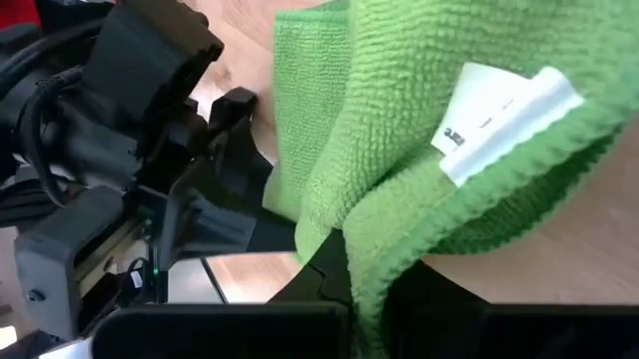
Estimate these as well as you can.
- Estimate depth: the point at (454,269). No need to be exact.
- Roughly 14 cm.
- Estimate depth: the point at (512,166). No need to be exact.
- Roughly 7 cm.
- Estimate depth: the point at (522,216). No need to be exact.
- Roughly 11 cm.
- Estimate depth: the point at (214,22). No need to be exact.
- Roughly 30 cm.
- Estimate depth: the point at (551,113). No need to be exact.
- Roughly 6 cm.
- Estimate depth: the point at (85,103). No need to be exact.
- Roughly 16 cm.
